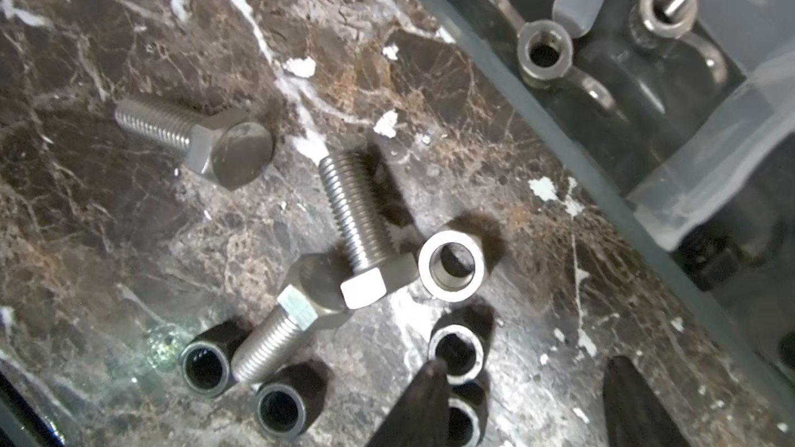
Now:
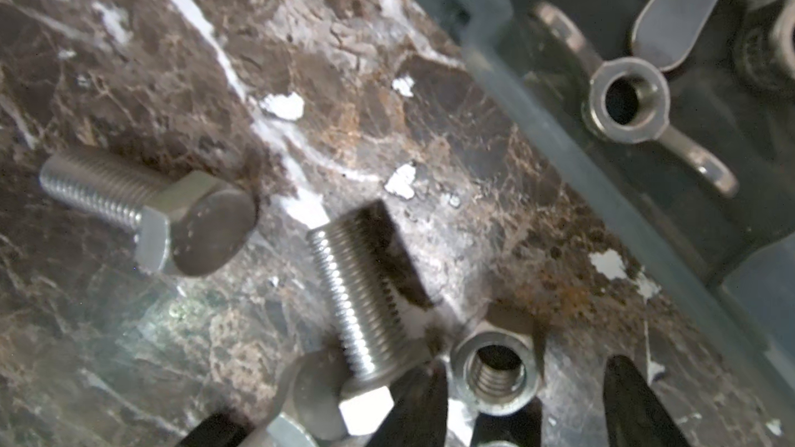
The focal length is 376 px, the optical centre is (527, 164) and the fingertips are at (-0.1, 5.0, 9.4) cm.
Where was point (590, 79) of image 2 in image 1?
[517, 34]
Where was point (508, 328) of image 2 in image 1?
[463, 232]
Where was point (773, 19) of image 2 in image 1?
out of view
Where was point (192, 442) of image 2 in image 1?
[208, 335]
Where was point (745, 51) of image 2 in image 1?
[630, 22]
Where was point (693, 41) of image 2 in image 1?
[595, 15]
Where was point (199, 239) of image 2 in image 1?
[231, 155]
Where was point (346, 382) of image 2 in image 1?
[343, 275]
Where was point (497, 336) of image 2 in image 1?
[454, 236]
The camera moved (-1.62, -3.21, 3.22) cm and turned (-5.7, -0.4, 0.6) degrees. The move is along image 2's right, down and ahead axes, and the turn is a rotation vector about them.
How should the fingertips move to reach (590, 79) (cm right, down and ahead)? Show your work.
In image 1: (517, 34)
Lens distortion: small
Without the rotation = (517, 34) rotated by (5.7, 0.4, -0.6) degrees = (518, -9)
Shift in y = -9 - 79 = -88 px
Pixels from centre = -9 - 164 = -173 px
Depth = (focal length × move down - pixels from centre × move ahead) / shift = (376 × (-3.21) - (-173) × 3.22) / (-88) = (-1206.96 - (-557.06)) / (-88) = -649.9 / (-88) = 7.4 cm
Right of the camera = (x - centre x) × depth / focal length = (590 - 527) × 7.4 / 376 = 1.2 cm
Down from the camera = (y - centre y) × depth / focal length = (79 - 164) × 7.4 / 376 = -1.7 cm
From the fingertips = (right, down, depth) - fingertips = (1.2, -1.7, 7.4) - (-0.1, 5.0, 9.4) = (1.3, -6.7, -2.0) cm
Between the fingers? no
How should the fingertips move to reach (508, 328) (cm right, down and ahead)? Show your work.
In image 1: (463, 232)
Lens distortion: small
Without the rotation = (463, 232) rotated by (5.7, 0.4, -0.6) degrees = (467, 195)
Shift in y = 195 - 328 = -133 px
Pixels from centre = 195 - 164 = 31 px
Depth = (focal length × move down - pixels from centre × move ahead) / shift = (376 × (-3.21) - 31 × 3.22) / (-133) = (-1206.96 - 99.82) / (-133) = -1306.78 / (-133) = 9.8 cm
Right of the camera ≈ -0.5 cm
Down from the camera ≈ 4.0 cm
From the fingertips = (right, down, depth) - fingertips = (-0.5, 4.0, 9.8) - (-0.1, 5.0, 9.4) = (-0.4, -1.0, 0.4) cm
Between the fingers? maybe
